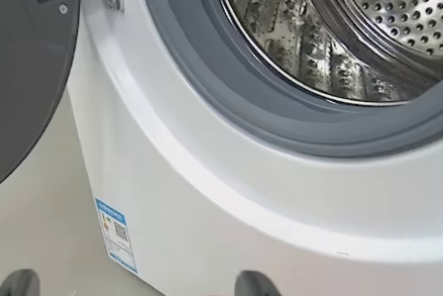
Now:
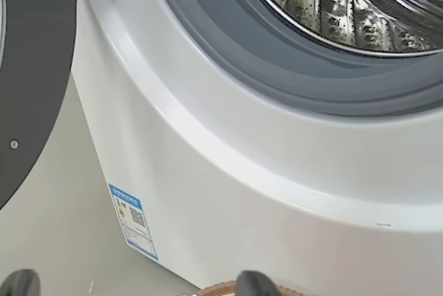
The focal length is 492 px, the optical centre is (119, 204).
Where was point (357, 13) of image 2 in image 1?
[334, 57]
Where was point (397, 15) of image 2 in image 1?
[370, 62]
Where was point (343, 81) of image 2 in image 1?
[315, 124]
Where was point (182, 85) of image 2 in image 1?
[171, 114]
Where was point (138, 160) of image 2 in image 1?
[125, 178]
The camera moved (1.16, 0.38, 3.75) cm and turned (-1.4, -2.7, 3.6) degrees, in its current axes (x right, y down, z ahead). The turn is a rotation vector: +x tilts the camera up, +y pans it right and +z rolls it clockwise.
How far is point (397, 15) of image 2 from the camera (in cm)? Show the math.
Match in image 1: (370, 62)
Lens distortion: too large to triangulate
Estimated depth ≈ 62.6 cm
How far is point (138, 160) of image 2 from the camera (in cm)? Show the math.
Match in image 1: (125, 178)
Lens distortion: small
Corrected for the turn = (125, 178) rotated by (1.4, 2.7, -3.6) degrees = (146, 165)
Disparity in x = 146 - 138 = 8 px, too small to triangulate
Estimated depth ≈ 58.4 cm
